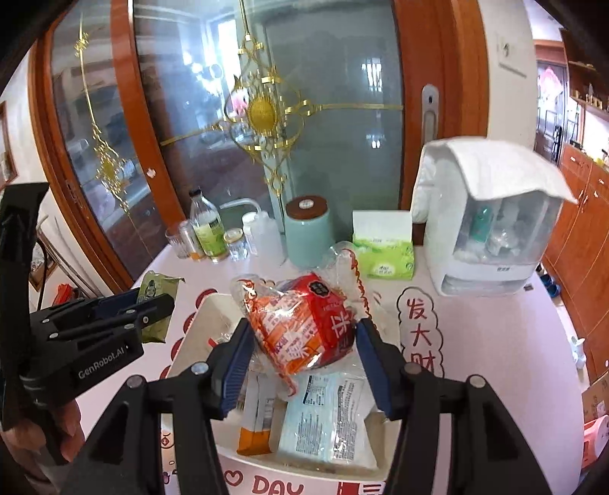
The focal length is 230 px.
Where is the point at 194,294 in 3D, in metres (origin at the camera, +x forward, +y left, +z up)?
(0.507, 0.265, -0.079)

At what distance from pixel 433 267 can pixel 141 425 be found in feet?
1.577

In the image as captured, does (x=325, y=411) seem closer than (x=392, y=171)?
Yes

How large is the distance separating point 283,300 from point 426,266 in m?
0.464

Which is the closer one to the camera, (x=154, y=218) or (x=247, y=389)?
(x=247, y=389)

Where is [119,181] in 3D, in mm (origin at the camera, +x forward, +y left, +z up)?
(611, 678, 294)

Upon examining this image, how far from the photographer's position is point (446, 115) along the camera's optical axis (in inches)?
13.23

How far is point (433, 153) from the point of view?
337mm

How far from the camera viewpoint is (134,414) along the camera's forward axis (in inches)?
1.69

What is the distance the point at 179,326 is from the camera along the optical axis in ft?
1.441

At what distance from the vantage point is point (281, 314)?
4.24 inches

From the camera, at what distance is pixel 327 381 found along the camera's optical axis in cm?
24.2

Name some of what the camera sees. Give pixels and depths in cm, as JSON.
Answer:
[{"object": "red snack bag", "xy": [304, 327], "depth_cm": 10.2}]

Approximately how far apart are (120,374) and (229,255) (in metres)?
0.420

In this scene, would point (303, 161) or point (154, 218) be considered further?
point (154, 218)

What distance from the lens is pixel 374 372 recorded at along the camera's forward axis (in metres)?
0.081

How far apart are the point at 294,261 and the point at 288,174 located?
0.670ft

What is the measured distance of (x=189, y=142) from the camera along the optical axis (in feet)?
1.569
